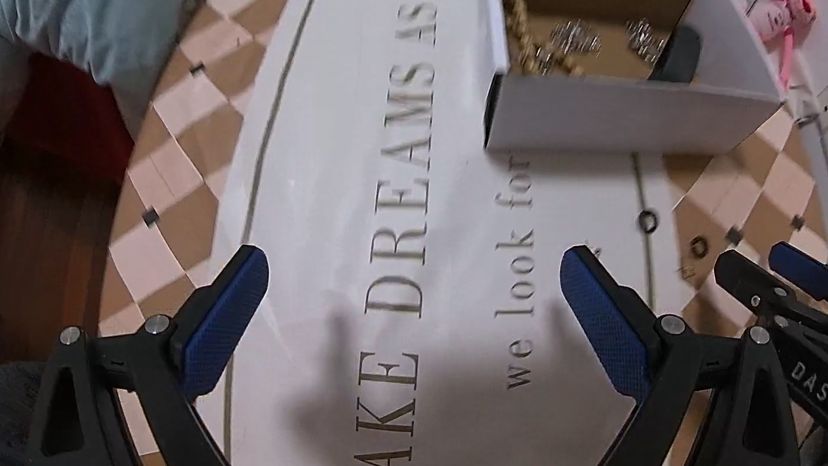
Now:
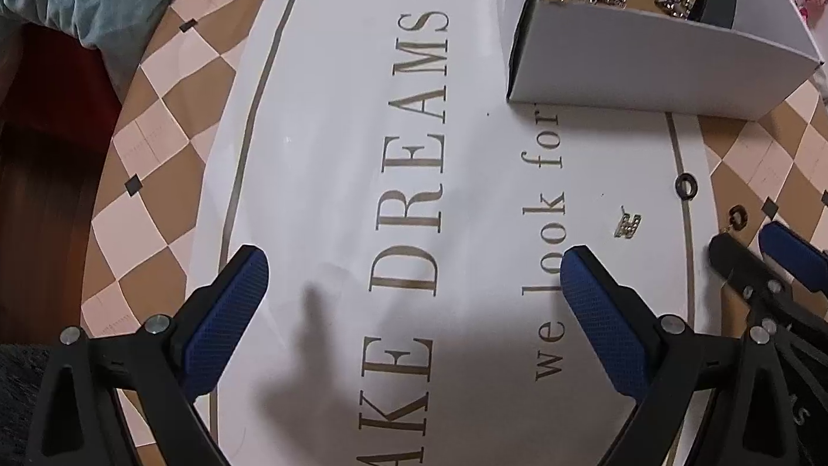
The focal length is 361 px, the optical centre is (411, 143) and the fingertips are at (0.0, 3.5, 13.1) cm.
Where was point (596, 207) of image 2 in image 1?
[562, 241]
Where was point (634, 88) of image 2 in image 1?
[599, 137]
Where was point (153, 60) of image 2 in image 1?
[164, 100]
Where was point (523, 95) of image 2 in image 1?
[498, 144]
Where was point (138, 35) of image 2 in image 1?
[148, 73]
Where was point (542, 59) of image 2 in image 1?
[513, 120]
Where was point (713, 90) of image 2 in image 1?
[676, 134]
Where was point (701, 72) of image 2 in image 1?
[661, 122]
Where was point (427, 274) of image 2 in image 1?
[414, 299]
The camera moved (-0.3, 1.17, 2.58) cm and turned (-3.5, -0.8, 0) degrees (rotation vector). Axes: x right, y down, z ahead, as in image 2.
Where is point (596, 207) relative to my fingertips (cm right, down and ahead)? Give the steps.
In image 1: (562, 241)
Lens distortion: too large to triangulate
Depth by eye ~ 14.2 cm
Right of the camera ~ 8.2 cm
Down from the camera ~ 2.8 cm
Offset = (right, down, depth) - fingertips = (8.2, 2.8, 14.2) - (0.0, 3.5, 13.1) = (8.2, -0.7, 1.1) cm
If I closed now, would that point be between the fingertips? no
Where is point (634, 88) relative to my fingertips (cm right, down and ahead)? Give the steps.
In image 1: (599, 137)
Lens distortion: too large to triangulate
Depth by eye ~ 14.2 cm
Right of the camera ~ 10.3 cm
Down from the camera ~ -2.5 cm
Offset = (right, down, depth) - fingertips = (10.3, -2.5, 14.2) - (0.0, 3.5, 13.1) = (10.3, -6.0, 1.1) cm
If I closed now, would that point be between the fingertips? no
